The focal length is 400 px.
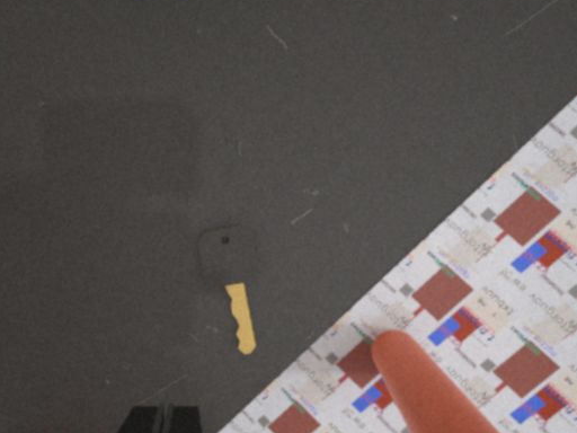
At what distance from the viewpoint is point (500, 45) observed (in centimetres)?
18.4

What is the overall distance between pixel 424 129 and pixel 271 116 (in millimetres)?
65

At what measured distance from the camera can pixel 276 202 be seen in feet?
0.610

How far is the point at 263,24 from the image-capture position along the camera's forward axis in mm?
186

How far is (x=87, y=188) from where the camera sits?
0.617 feet

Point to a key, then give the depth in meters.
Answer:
[232, 272], 0.183 meters

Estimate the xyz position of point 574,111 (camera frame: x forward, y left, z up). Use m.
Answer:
(0.841, -0.499, 0.187)

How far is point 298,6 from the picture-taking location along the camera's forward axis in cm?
18.6

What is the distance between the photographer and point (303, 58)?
0.186m

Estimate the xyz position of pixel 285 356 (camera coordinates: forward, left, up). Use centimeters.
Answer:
(18.6, 0.2, -6.5)

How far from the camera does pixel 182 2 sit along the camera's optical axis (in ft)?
0.613

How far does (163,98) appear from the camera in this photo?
0.187m

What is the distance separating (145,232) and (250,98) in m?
0.080

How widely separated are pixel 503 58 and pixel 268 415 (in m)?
0.842

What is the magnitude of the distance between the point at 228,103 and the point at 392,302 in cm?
73.6
